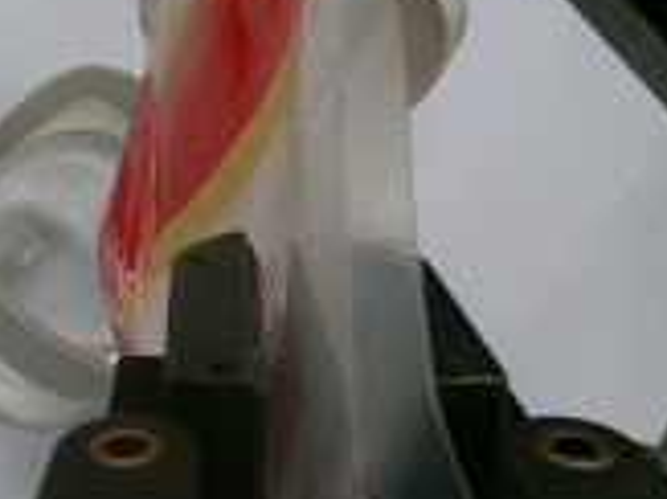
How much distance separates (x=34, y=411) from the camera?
11.24 inches

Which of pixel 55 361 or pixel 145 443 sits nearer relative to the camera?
pixel 145 443

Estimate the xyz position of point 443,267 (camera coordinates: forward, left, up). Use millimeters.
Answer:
(399, -47, -8)

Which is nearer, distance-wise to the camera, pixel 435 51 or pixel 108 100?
pixel 435 51

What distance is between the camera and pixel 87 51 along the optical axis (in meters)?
0.347

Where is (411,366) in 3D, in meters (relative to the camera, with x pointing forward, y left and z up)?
(0.080, -0.007, -0.010)

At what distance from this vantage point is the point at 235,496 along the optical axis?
0.083 m

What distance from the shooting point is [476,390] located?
0.275 ft

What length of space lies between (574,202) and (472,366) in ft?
1.249

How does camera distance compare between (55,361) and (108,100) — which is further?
(108,100)

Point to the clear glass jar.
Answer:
[22,280]

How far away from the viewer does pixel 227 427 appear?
0.082 m

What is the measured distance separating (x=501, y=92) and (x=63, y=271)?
9.34 inches

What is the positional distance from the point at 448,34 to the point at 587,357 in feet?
0.865

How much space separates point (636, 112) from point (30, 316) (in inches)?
14.87

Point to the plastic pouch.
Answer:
(300, 116)

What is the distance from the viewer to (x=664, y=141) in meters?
0.496

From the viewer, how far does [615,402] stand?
42.8 cm

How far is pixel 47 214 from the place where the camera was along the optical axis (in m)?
0.310
